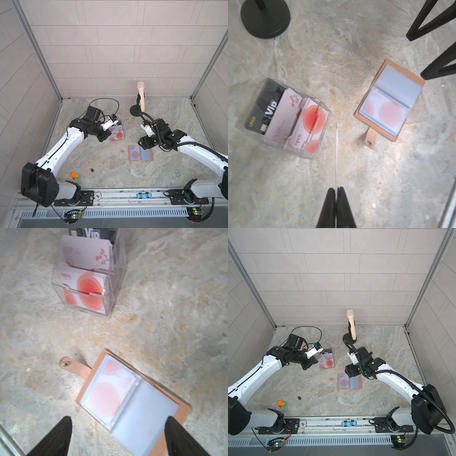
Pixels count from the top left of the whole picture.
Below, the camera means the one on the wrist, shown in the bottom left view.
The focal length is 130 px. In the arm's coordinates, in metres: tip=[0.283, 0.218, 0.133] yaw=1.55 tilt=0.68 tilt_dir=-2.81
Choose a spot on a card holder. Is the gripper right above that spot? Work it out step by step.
Card holder: pixel (149, 413)
Spot straight below the gripper: (137, 395)
Error right in the picture ~ 0.019 m
Error up in the picture ~ -0.026 m
Picture right, in the arm's axes = (cos(yaw), sin(yaw)) = (cos(1.55), sin(1.55)) = (0.021, 1.000)
Picture up, in the arm's axes = (-sin(yaw), cos(yaw)) = (-1.000, 0.021)
Move = error right * picture right + error up * picture up = 0.019 * (0.021, 1.000) + (-0.026) * (-1.000, 0.021) = (0.026, 0.018) m
New position = tip + move = (0.283, 0.218) + (0.026, 0.018) = (0.309, 0.236) m
Length of the move = sqrt(0.026**2 + 0.018**2) = 0.032 m
Lined up (within 0.02 m)? 0.032 >= 0.02, so no
